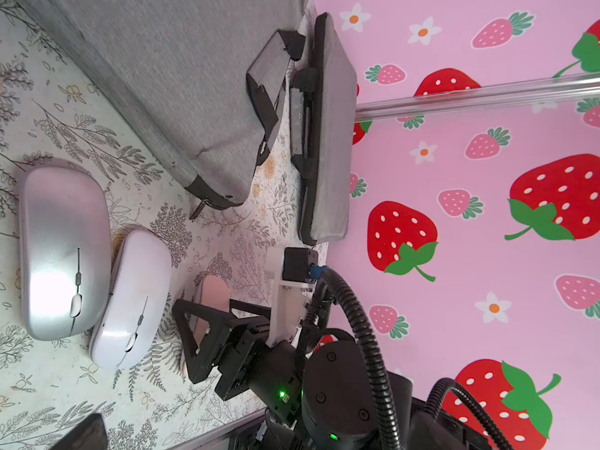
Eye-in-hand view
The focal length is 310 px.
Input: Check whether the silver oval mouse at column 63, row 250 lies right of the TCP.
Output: nope
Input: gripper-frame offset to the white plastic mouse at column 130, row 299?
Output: Measured from the fingertips in the end effector's frame, the white plastic mouse at column 130, row 299 lies 106 mm left, 59 mm down and 142 mm forward.
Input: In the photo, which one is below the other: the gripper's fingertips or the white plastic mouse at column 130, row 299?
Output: The gripper's fingertips appear below the white plastic mouse at column 130, row 299 in the photo.
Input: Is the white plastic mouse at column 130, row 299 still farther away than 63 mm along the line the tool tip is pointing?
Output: yep
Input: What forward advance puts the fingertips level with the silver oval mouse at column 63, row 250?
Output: Approximately 115 mm.
